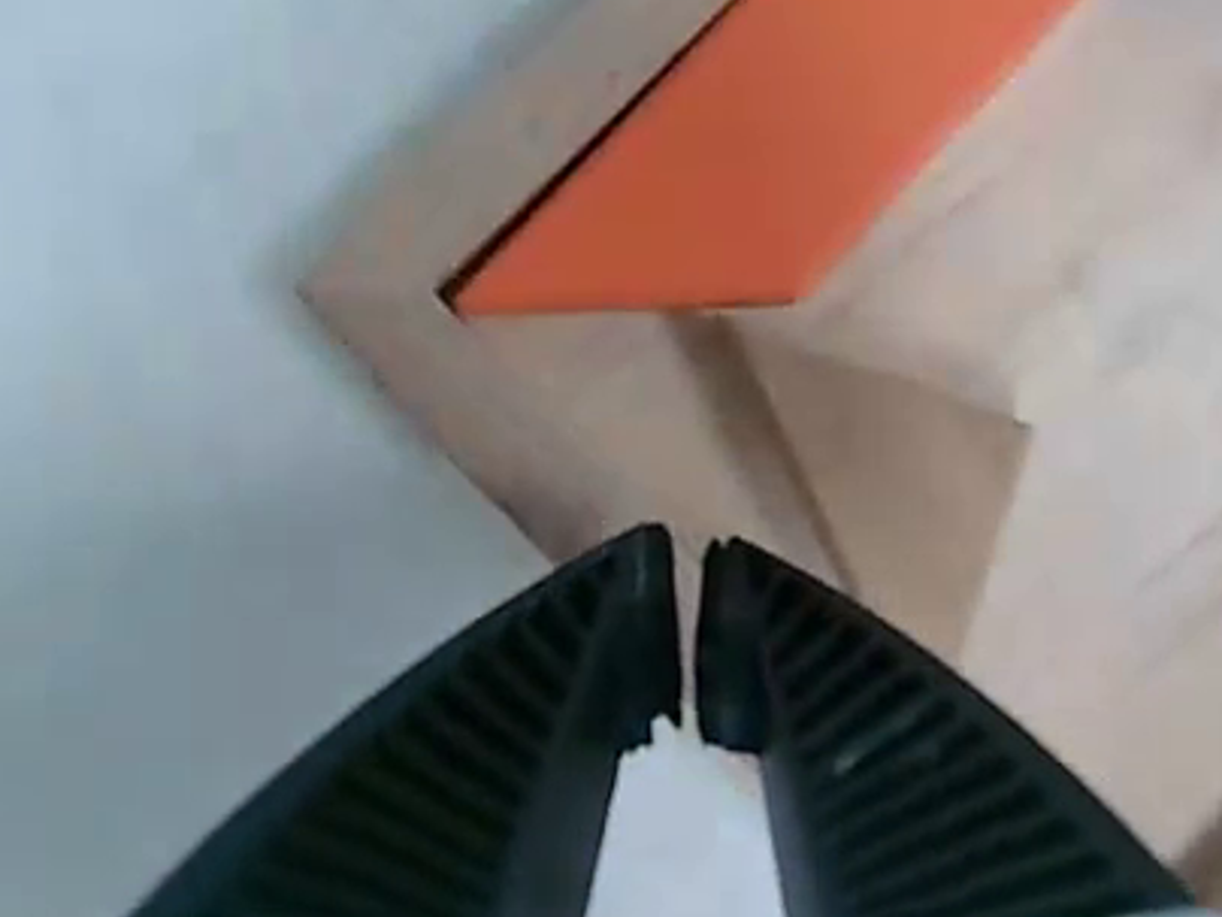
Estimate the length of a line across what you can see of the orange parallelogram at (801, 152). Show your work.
Actual span ≈ 2.7 cm
Edge pixels: (692, 42), (873, 225)
Span in the image = √((873 − 692)² + (225 − 42)²) = 257 px
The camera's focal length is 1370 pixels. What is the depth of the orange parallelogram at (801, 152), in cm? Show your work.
Distance = focal length × actual span ÷ span in the image = 1370 × 2.7 ÷ 257 = 14.4 cm
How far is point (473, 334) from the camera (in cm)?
14.5
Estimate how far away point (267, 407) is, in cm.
15.0
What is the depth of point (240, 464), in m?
0.150
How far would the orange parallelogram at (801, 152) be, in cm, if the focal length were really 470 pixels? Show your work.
Distance = focal length × actual span ÷ span in the image = 470 × 2.7 ÷ 257 = 4.9 cm
